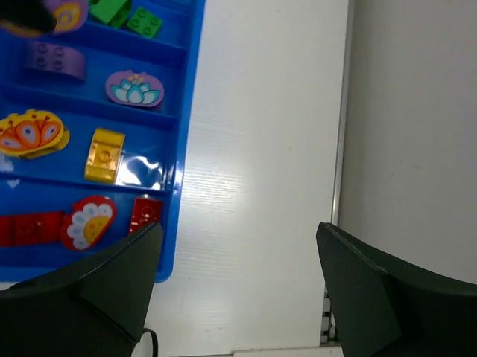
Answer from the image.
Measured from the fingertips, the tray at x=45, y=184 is twenty-eight centimetres away.
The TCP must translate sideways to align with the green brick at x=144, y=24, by eleven centimetres left.
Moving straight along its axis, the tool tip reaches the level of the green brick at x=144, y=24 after thirty centimetres.
